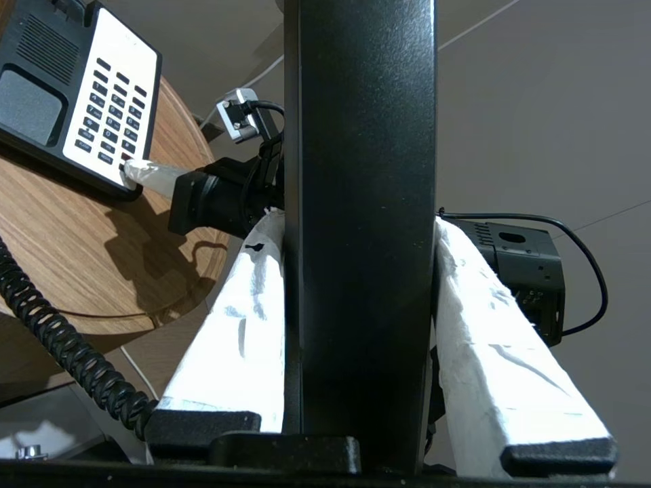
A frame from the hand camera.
* **direct distance the spot at (494, 103)–the black bar at (358, 170):** 103.2 cm.
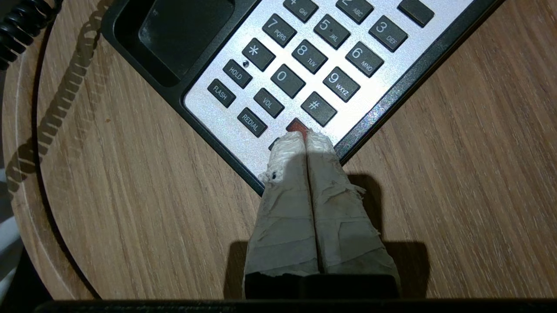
* **direct distance the spot at (492, 225)–the keys at (304, 56):** 13.8 cm.
